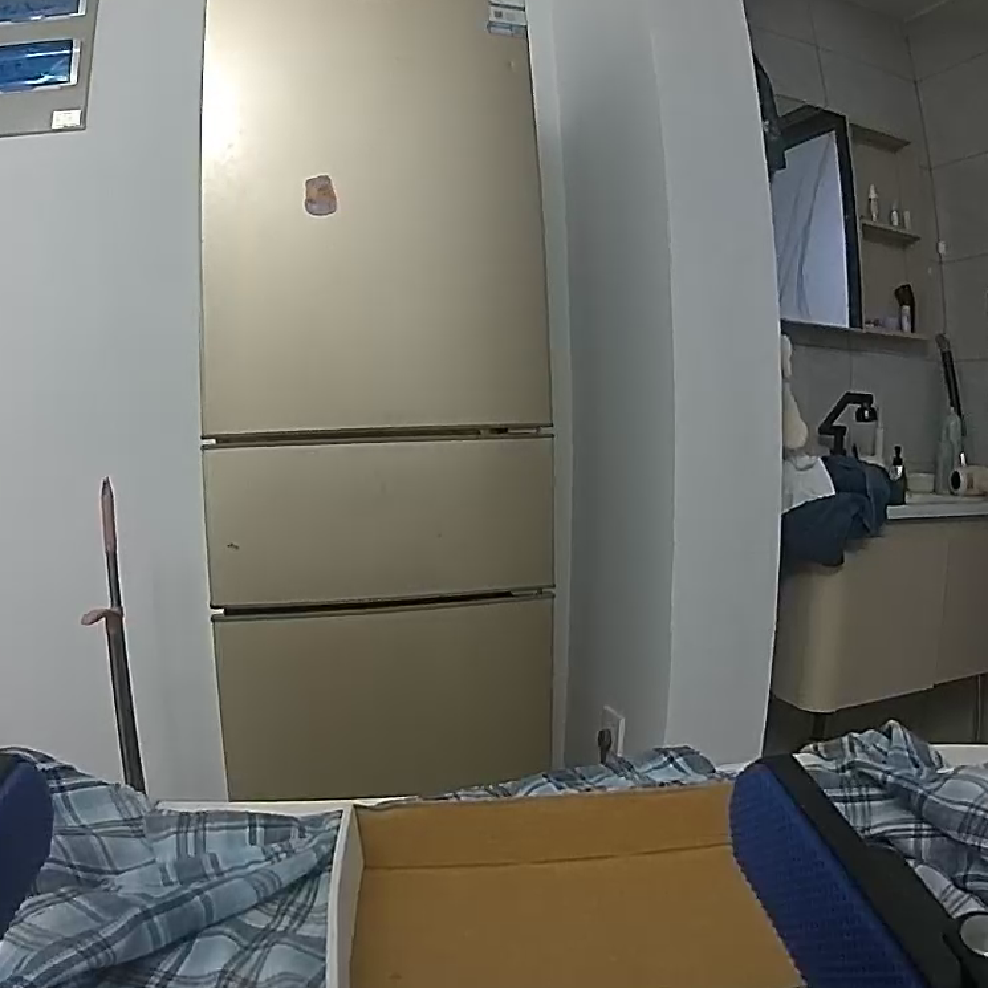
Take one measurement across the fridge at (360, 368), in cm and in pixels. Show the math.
Actual size ≈ 51.7 cm
Opposite edges: (202, 372), (549, 364)
Apparent size = √((549 − 202)² + (372 − 364)²) = 347 px
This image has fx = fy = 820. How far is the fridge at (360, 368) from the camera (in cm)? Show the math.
Distance = focal length × actual size ÷ apparent size = 820 × 51.7 ÷ 347 = 122.2 cm
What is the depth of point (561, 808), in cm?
41.0
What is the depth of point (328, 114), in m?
1.11
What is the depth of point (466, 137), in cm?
115.6
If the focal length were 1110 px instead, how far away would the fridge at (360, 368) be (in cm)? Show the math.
Distance = focal length × actual size ÷ apparent size = 1110 × 51.7 ÷ 347 = 165.4 cm
